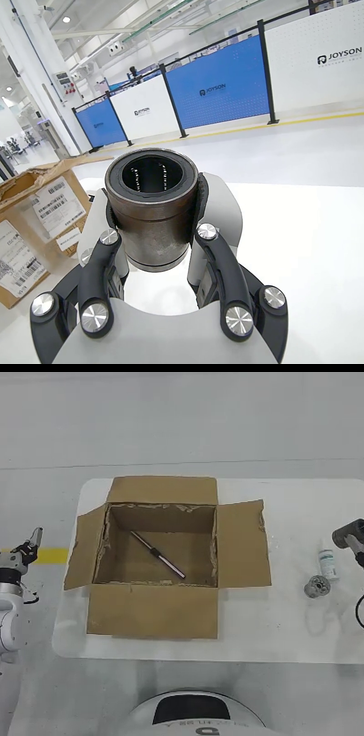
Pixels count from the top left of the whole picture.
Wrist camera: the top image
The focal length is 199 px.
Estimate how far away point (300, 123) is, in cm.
229.7
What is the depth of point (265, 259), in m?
0.265
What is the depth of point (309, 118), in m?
2.347
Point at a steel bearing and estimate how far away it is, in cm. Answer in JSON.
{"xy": [151, 219], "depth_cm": 9.6}
